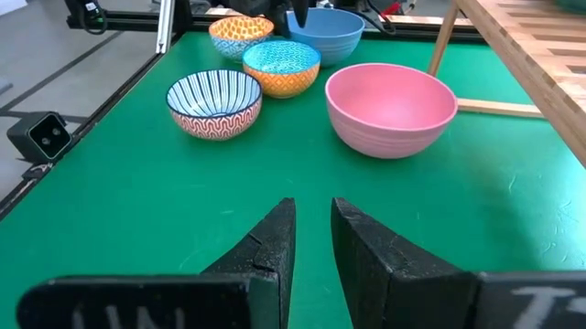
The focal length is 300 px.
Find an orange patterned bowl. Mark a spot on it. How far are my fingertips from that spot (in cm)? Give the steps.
Where the fingertips would meet: at (320, 216), depth ≈ 10.9 cm
Orange patterned bowl: at (281, 62), depth ≈ 49.8 cm
Forward = object depth − fingertip depth = 49.8 − 10.9 = 38.9 cm
Right of the fingertips ≈ -2.7 cm
Down from the fingertips ≈ -19.0 cm
Distance = √(forward² + right² + down²) = √(38.9² + (-2.7)² + (-19.0)²) = 43.4 cm
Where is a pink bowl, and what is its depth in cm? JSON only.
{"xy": [391, 104], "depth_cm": 41.0}
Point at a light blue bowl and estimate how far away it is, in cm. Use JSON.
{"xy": [339, 24], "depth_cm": 57.9}
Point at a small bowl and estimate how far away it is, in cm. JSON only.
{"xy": [214, 97], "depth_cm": 42.8}
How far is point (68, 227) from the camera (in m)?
0.292
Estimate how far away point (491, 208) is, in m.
0.315
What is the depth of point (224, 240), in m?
0.283
